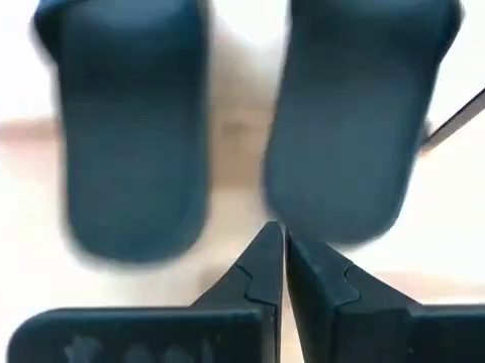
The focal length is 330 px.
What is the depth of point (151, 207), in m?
0.175
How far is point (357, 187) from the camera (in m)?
0.170
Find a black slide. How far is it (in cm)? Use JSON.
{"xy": [124, 44], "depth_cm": 16.2}
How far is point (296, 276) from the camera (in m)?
0.087
